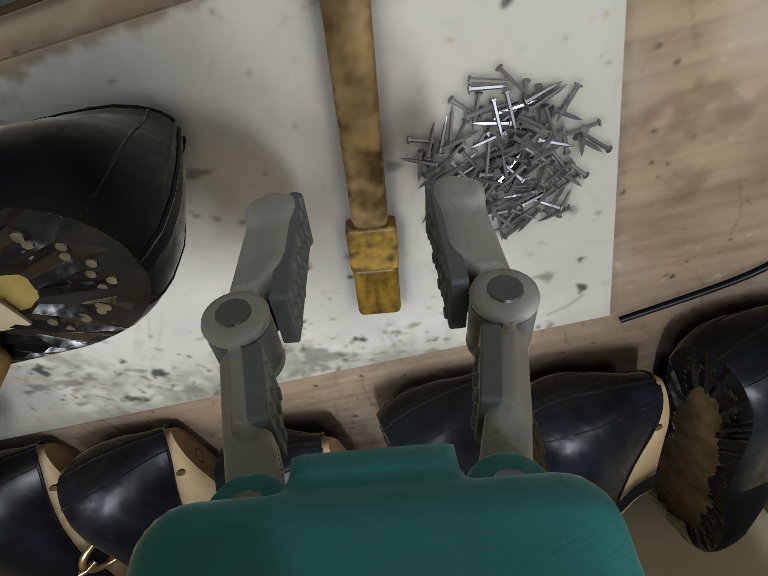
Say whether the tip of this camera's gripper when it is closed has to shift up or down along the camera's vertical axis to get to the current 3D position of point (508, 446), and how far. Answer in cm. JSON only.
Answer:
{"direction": "down", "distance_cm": 3.6}

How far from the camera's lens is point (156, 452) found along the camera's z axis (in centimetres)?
33.8

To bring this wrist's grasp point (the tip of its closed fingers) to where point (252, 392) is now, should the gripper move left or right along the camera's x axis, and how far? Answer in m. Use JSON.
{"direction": "left", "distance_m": 0.018}

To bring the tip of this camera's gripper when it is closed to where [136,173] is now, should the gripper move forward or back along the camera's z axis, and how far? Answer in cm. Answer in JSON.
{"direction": "forward", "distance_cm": 2.8}

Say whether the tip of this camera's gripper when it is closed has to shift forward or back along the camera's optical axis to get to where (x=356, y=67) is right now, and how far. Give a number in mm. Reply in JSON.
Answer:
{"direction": "forward", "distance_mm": 52}

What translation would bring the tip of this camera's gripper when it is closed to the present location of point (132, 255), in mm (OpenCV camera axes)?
(-65, 2, 21)

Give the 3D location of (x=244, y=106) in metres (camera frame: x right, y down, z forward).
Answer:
(-0.052, -0.067, 0.191)

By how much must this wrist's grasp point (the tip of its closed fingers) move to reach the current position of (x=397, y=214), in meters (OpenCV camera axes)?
(0.010, -0.022, 0.113)

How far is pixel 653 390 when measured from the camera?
292 mm

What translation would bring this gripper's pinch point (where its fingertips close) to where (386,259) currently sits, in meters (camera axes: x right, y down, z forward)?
(0.005, -0.002, 0.118)

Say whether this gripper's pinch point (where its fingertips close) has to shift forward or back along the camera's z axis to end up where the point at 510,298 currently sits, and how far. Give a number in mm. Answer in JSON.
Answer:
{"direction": "back", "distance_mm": 27}

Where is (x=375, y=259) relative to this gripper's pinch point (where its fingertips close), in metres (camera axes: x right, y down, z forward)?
(0.000, -0.002, 0.118)

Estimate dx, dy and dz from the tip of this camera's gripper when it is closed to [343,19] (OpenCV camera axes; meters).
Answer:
(-0.009, -0.072, 0.041)

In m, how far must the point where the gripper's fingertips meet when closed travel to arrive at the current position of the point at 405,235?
0.12

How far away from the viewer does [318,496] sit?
0.06m

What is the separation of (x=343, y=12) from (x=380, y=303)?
13.8 cm

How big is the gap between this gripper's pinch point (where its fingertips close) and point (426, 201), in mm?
17

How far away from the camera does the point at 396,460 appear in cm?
6.5

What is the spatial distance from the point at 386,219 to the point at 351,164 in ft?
0.11
